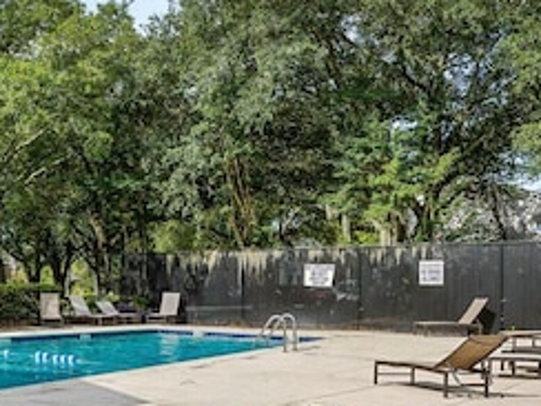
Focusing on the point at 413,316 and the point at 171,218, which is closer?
the point at 413,316

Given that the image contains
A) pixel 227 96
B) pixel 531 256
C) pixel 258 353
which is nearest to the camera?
pixel 258 353

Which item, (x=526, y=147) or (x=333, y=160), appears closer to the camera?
(x=526, y=147)

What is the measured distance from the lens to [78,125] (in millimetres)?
18074

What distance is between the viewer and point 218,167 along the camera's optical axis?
19496mm

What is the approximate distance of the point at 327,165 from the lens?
21407mm

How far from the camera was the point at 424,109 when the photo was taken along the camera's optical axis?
19.4 m

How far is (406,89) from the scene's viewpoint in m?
20.4

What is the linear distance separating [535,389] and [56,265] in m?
21.8

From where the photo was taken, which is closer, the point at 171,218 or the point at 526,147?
the point at 526,147

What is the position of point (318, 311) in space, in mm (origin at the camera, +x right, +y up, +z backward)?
(1082, -2561, -18171)

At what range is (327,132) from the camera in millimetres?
21057

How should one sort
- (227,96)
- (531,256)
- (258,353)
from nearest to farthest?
(258,353), (531,256), (227,96)

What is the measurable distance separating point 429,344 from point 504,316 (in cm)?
254

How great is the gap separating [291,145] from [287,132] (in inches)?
16.5

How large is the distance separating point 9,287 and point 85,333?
3.13 m

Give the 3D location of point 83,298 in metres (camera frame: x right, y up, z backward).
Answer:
(-4.94, -2.49, -19.77)

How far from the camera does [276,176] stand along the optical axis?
21734 millimetres

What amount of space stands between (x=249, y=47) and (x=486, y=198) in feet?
24.8

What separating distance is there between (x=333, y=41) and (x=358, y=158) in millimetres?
3209

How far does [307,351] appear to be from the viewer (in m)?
12.7

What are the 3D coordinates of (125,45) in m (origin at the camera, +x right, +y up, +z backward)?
(-3.82, 4.05, -20.42)

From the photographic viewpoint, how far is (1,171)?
1905 cm
